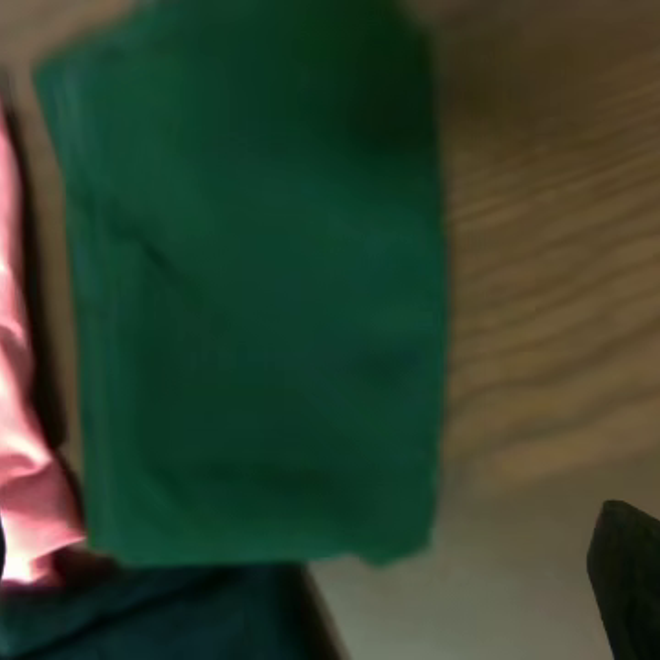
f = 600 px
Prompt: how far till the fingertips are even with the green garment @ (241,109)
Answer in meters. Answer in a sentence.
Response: In the pointing direction, the distance still to close between the jaws and the green garment @ (241,109) is 0.203m.

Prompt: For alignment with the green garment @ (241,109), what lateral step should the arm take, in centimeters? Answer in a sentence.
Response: The off-center distance of the green garment @ (241,109) from the gripper centerline is 2.5cm to the left.

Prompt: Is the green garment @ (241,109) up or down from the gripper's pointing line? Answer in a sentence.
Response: In the gripper's own frame, pointing straight at the green garment @ (241,109) requires the gripper to move up.

